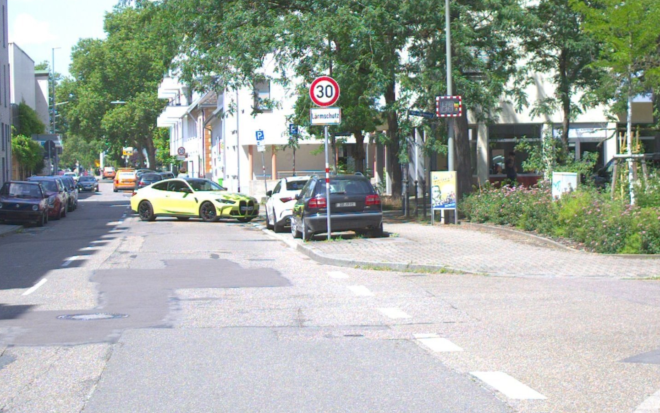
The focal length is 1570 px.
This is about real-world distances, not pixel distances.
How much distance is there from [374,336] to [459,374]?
314 cm

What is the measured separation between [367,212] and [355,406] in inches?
901

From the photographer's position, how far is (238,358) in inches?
513

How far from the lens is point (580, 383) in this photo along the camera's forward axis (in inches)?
443

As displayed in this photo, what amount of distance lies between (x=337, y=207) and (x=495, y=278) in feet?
36.5

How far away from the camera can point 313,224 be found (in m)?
35.8

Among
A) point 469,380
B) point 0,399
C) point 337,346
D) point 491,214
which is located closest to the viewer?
point 0,399

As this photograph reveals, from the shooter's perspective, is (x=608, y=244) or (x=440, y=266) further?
(x=608, y=244)

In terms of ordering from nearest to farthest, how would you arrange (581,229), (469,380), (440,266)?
1. (469,380)
2. (440,266)
3. (581,229)

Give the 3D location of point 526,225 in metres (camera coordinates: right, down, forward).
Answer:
(4.16, 0.39, 33.43)

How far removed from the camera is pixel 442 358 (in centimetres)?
1302

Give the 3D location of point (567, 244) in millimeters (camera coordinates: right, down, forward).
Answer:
(4166, 658, 27666)

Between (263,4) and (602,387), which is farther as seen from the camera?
(263,4)

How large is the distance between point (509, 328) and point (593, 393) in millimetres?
4442

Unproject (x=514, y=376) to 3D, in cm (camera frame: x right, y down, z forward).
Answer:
(137, 125, 1172)

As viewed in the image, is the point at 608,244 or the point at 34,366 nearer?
the point at 34,366

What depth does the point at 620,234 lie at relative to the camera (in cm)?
2573

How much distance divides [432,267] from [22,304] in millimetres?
7154

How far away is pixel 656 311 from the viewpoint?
16903 mm

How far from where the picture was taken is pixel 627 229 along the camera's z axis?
1013 inches

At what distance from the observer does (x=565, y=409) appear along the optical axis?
10053 mm

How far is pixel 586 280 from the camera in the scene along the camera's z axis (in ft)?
71.4

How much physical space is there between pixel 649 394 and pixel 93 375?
13.6ft
